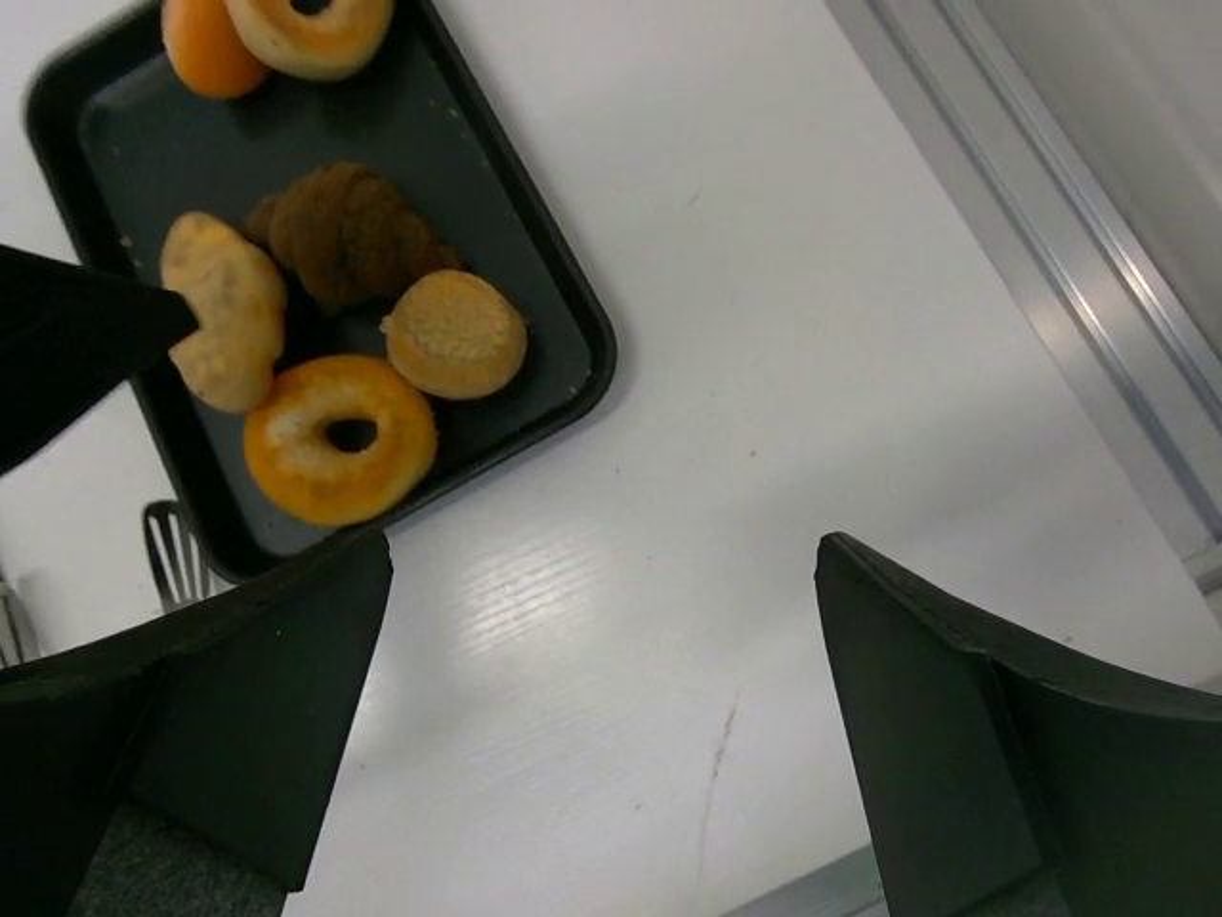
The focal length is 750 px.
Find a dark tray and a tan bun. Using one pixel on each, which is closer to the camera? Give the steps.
Dark tray: pixel (134, 151), depth ≈ 44.0 cm
Tan bun: pixel (325, 46), depth ≈ 38.9 cm
Comparison: 38.9 < 44.0
Closer to the camera: tan bun
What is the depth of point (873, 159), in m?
0.382
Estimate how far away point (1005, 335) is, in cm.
36.3
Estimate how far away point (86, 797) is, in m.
0.071
